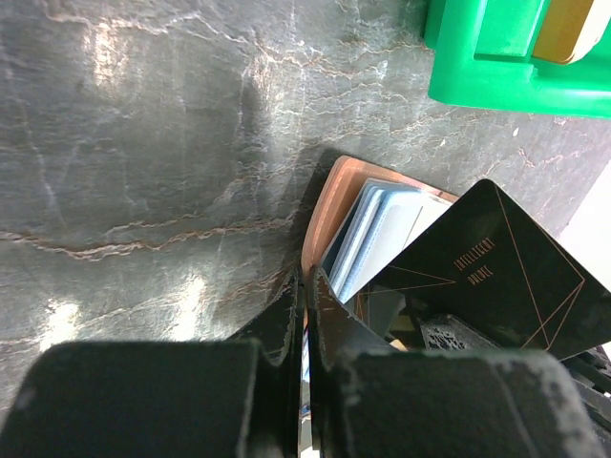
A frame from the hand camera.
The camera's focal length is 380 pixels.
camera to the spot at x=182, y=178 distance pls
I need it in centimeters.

Around 10.8 cm

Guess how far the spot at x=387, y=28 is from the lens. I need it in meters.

Around 0.131 m

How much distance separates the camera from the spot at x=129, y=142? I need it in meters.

Around 0.093 m

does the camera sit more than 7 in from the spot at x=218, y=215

No

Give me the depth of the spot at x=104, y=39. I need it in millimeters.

Around 79 mm

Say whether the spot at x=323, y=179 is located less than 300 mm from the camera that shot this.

Yes

